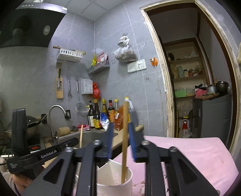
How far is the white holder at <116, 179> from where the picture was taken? I'd estimate 14.9 centimetres.
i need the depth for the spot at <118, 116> About 73.5 centimetres.
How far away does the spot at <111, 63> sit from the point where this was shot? It's about 91.2 centimetres away.
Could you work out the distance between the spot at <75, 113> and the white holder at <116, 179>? roughly 80.0 centimetres
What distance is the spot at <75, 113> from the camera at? 83.0 centimetres or so.
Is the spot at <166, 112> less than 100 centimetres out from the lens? Yes
